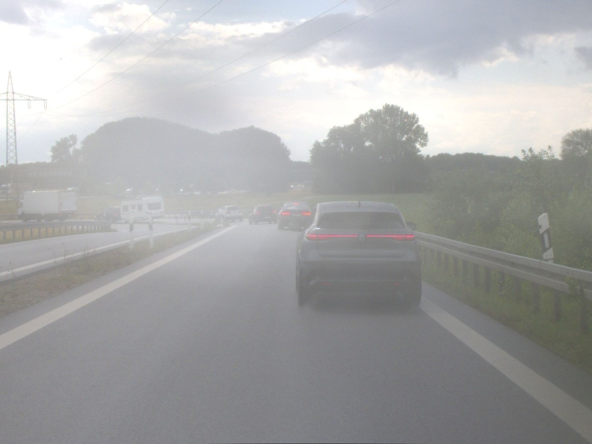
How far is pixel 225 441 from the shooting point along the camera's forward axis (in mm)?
8003

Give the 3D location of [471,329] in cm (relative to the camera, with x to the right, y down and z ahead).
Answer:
(210, 128, 1519)

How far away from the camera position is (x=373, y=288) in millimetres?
16834

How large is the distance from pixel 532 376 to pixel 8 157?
7.21 metres

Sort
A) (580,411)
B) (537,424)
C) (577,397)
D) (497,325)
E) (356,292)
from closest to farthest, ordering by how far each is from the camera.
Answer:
(537,424)
(580,411)
(577,397)
(497,325)
(356,292)

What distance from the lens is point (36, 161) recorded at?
1525 cm

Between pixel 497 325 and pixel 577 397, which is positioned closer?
pixel 577 397

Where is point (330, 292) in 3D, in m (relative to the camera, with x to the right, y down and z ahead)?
(0.46, 0.93, 16.81)

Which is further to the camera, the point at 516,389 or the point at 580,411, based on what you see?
the point at 516,389

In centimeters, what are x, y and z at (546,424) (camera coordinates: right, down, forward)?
(170, 137, 861)

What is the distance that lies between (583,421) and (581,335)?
18.2 feet

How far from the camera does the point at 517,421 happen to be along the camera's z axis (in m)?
8.85

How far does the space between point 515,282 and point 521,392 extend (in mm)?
9310

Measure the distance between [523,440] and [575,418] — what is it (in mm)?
987

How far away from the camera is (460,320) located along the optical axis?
1626 centimetres

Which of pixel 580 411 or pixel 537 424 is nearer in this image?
pixel 537 424

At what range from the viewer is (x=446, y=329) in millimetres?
14823

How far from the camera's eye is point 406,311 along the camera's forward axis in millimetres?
16800

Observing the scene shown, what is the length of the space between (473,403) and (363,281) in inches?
283

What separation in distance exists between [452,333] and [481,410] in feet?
24.5

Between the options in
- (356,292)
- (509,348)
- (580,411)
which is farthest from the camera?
(356,292)

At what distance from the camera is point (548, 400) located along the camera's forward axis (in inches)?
383

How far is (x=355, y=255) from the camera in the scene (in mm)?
16845
